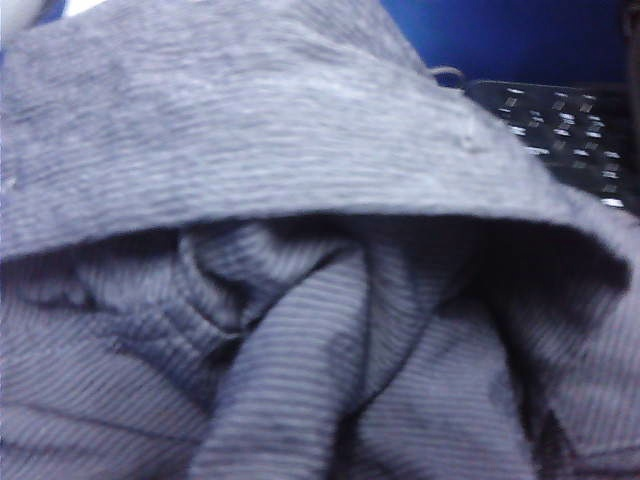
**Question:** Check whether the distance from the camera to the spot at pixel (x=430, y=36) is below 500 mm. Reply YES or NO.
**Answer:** YES

